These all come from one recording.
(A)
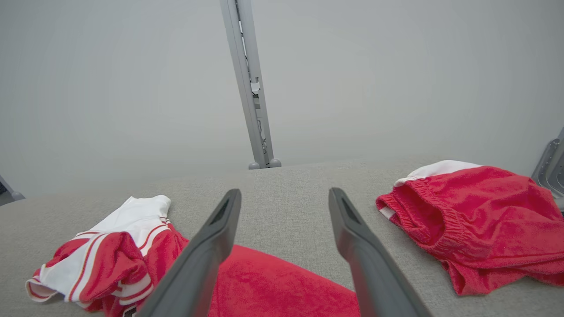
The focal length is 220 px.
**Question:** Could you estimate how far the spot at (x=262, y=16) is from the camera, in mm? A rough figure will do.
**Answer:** ~534 mm.

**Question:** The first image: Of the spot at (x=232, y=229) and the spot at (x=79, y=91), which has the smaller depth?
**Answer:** The spot at (x=232, y=229).

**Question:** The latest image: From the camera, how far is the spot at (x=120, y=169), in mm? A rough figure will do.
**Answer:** ~751 mm.

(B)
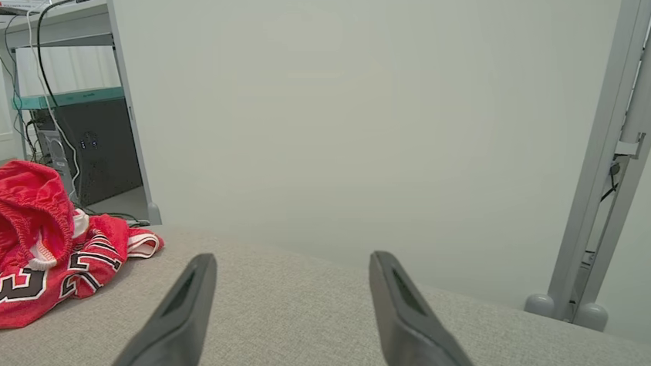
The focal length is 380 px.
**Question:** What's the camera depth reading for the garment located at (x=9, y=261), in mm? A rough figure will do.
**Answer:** ~348 mm.

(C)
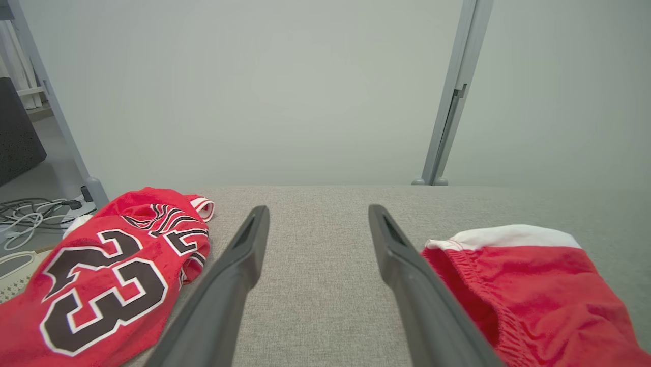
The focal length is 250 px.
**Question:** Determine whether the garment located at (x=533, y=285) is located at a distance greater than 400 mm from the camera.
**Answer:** No.

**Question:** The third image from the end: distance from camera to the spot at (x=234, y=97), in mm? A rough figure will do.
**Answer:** ~635 mm.

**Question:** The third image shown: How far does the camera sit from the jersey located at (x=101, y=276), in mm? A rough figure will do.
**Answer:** ~176 mm.

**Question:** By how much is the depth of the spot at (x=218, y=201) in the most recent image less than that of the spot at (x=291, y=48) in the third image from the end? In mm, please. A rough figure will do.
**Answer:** 194 mm.

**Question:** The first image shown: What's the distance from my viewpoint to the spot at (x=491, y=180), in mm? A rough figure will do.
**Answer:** ~248 mm.

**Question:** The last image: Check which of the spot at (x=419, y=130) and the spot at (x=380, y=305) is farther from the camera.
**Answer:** The spot at (x=419, y=130).

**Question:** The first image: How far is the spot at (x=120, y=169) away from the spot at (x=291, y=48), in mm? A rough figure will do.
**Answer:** ~691 mm.

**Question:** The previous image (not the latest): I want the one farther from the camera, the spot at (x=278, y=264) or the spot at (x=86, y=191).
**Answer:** The spot at (x=86, y=191).

